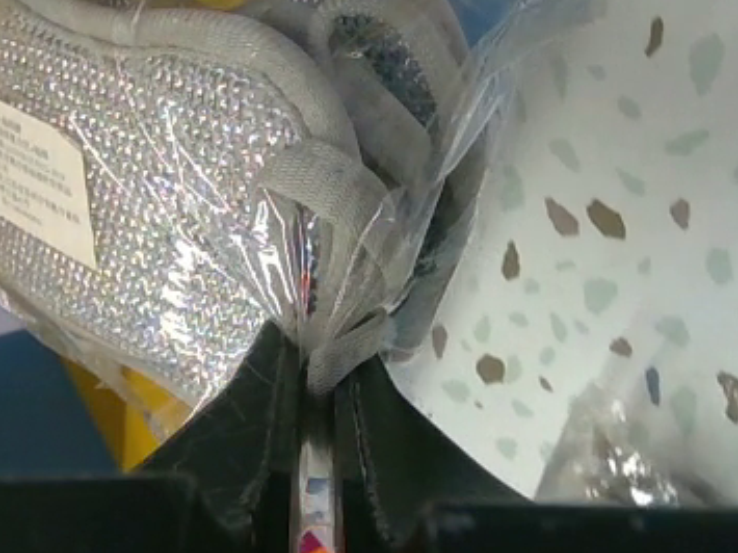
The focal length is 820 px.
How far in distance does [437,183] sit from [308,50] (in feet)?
0.091

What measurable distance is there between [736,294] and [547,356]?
10.2 cm

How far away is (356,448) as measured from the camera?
90 mm

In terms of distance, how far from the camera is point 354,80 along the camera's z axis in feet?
0.389

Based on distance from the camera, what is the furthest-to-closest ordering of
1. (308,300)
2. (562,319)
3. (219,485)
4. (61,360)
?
(61,360) > (562,319) > (308,300) > (219,485)

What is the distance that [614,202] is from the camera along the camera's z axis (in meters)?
0.331

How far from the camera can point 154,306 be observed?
15.0 centimetres

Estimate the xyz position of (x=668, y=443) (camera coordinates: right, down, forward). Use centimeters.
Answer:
(12.1, 6.8, 34.1)

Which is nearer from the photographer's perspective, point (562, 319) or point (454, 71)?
point (454, 71)

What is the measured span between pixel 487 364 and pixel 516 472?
57 mm

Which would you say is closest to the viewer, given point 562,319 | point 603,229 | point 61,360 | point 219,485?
point 219,485

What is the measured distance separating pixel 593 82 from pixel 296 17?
0.758ft

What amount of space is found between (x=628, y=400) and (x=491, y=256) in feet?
0.299

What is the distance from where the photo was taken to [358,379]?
113mm

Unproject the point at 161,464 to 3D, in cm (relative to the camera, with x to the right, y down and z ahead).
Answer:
(-2.2, 1.9, 8.4)

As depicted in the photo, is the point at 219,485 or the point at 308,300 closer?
the point at 219,485

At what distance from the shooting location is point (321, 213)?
11.6 centimetres

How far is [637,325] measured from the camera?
1.109 ft

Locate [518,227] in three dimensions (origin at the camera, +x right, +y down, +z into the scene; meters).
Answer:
(0.068, -0.023, 0.377)

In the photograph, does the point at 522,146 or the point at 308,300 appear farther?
the point at 522,146

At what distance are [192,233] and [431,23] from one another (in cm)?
5.2

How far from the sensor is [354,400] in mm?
106

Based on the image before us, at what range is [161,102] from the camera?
13.0 centimetres
